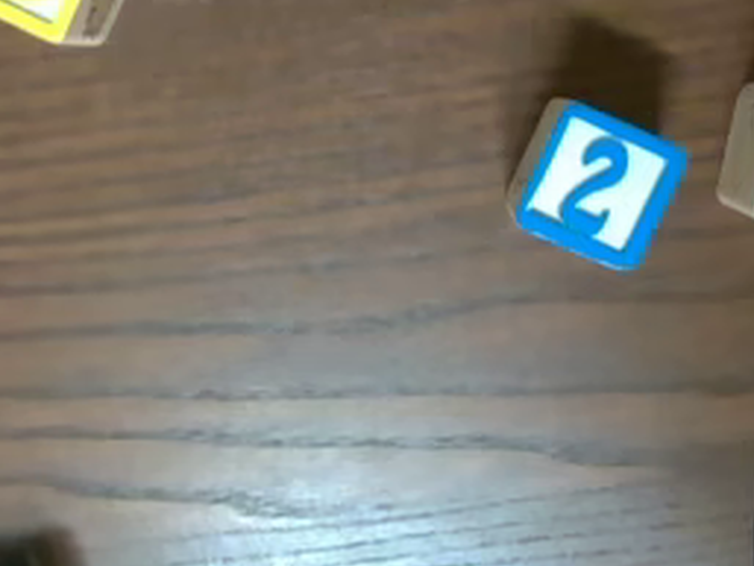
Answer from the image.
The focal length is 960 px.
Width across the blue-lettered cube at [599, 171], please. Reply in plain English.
Width-wise, the blue-lettered cube at [599, 171] comes in at 3.3 cm.
